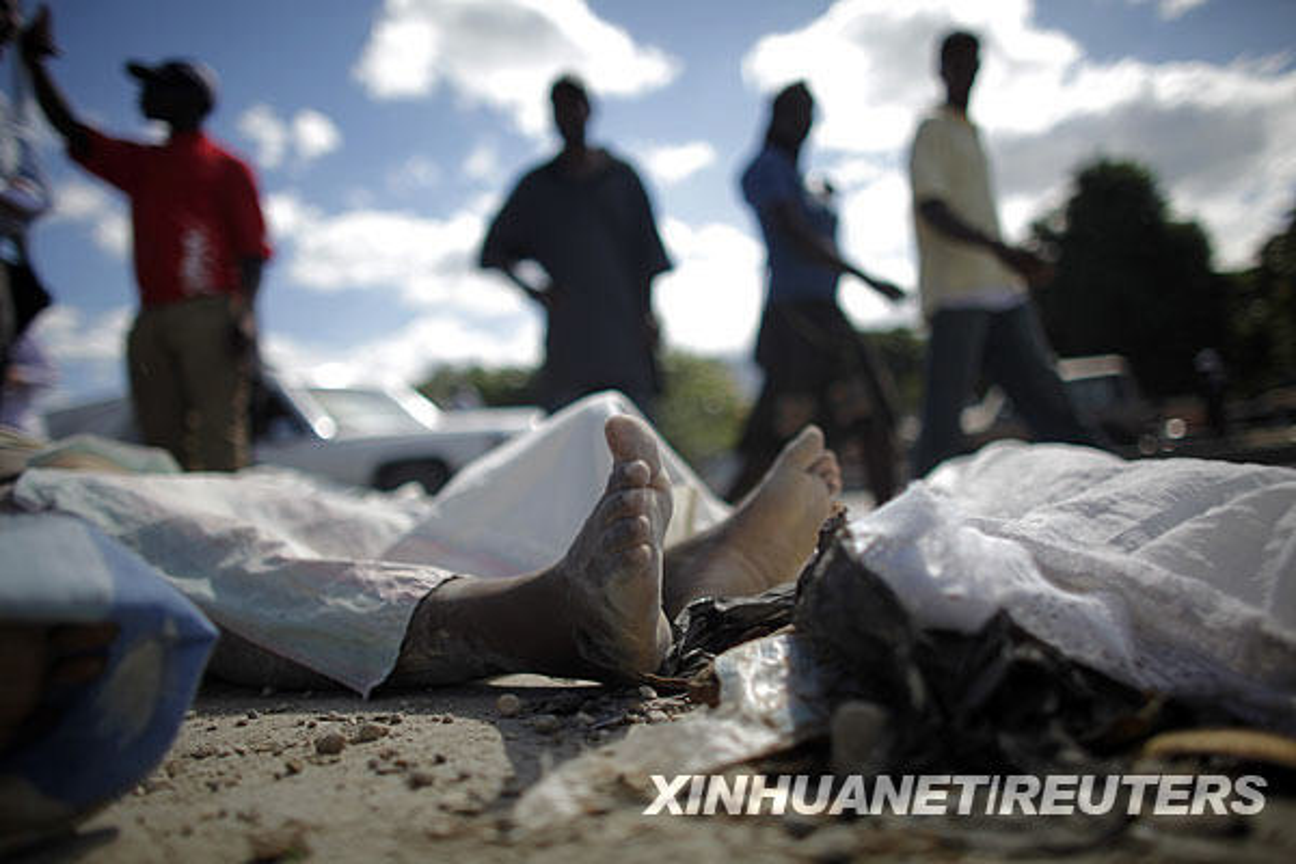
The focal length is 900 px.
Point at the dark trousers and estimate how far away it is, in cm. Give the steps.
Location: (819, 394)
Opposite edges: (787, 303), (878, 502)
Apparent size = √((878 − 787)² + (502 − 303)²) = 219 px
True size ≈ 88.4 cm
Depth = focal length × true size / apparent size = 900 × 88.4 / 219 = 363.3 cm
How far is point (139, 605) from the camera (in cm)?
125.5
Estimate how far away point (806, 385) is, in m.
3.643
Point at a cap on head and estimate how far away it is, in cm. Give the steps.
Location: (180, 78)
Opposite edges: (128, 63), (214, 89)
Apparent size = √((214 − 128)² + (89 − 63)²) = 90 px
True size ≈ 33.9 cm
Depth = focal length × true size / apparent size = 900 × 33.9 / 90 = 339.0 cm
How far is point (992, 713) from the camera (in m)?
1.294
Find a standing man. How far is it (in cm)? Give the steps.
Location: (975, 281)
Opposite edges: (945, 39), (1035, 437)
Apparent size = √((1035 − 945)² + (437 − 39)²) = 408 px
True size ≈ 148.6 cm
Depth = focal length × true size / apparent size = 900 × 148.6 / 408 = 327.8 cm
